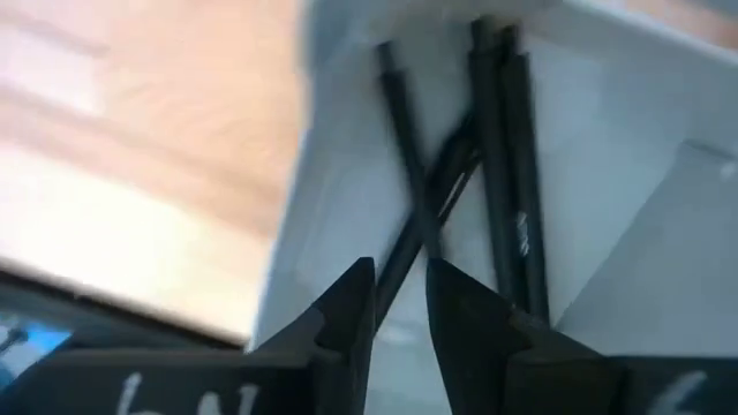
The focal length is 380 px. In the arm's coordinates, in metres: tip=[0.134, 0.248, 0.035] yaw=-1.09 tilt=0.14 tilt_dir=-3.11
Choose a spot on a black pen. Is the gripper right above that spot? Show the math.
Black pen: pixel (411, 235)
Where the gripper would land: (402, 198)
Error right in the picture ≈ 0.004 m
Error up in the picture ≈ -0.014 m
Picture right, in the arm's axes = (cos(yaw), sin(yaw)) = (cos(-1.09), sin(-1.09)) = (0.462, -0.887)
Picture up, in the arm's axes = (-sin(yaw), cos(yaw)) = (0.887, 0.462)
Move = error right × picture right + error up × picture up = 0.004 × (0.462, -0.887) + (-0.014) × (0.887, 0.462) = (-0.011, -0.010) m
Goal = tip + move = (0.134, 0.248) + (-0.011, -0.010) = (0.123, 0.238) m
Length of the move = √((-0.011)² + (-0.010)²) = 0.015 m
Lined up (within 0.02 m)? 0.015 < 0.02, so yes
